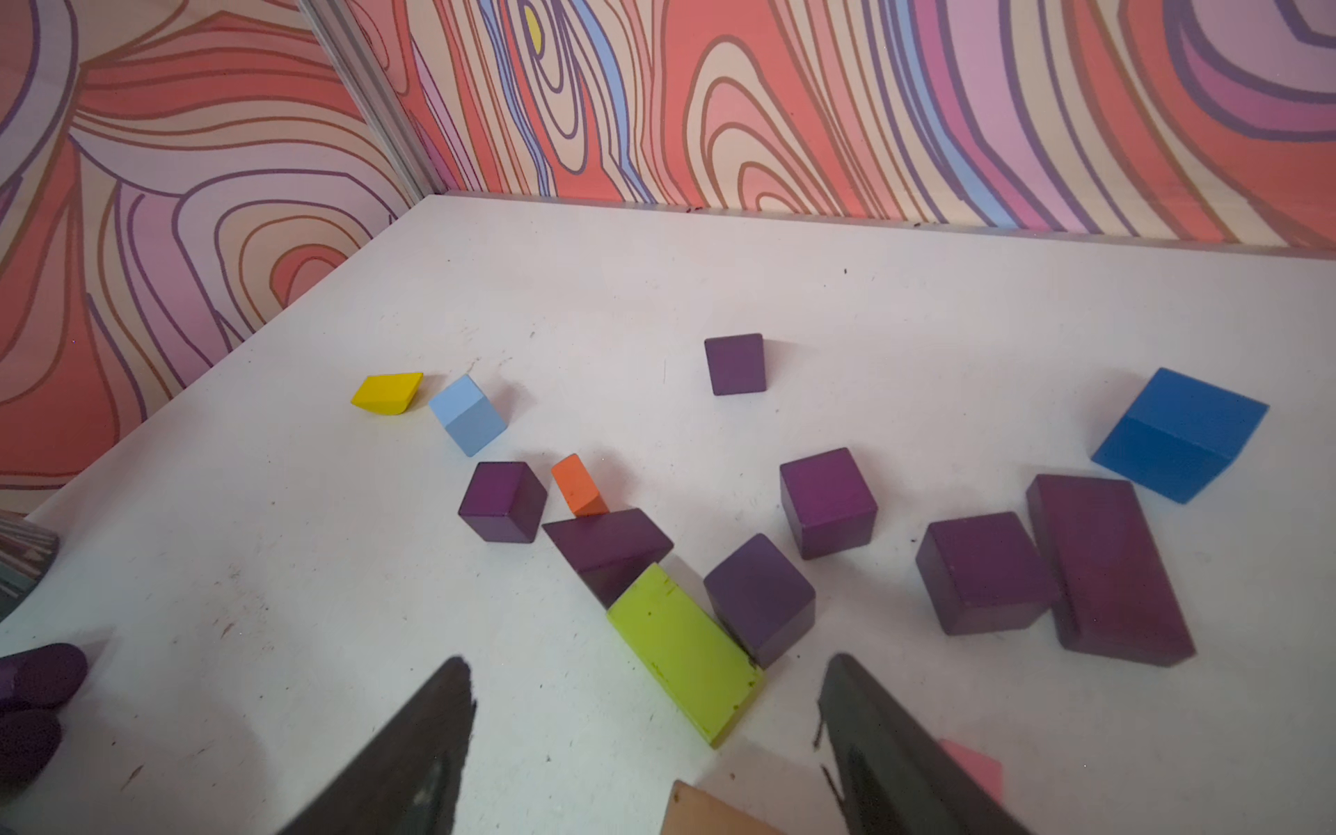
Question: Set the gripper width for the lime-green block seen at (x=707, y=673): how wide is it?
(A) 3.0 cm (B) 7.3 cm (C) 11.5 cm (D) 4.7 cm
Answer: (A)

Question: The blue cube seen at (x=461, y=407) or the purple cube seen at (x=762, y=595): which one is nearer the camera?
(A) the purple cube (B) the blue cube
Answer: (A)

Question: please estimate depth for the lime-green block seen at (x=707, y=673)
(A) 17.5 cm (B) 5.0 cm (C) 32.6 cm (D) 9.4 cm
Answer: (A)

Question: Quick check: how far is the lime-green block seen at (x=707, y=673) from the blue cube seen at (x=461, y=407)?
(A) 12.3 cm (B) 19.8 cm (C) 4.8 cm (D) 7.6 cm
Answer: (B)

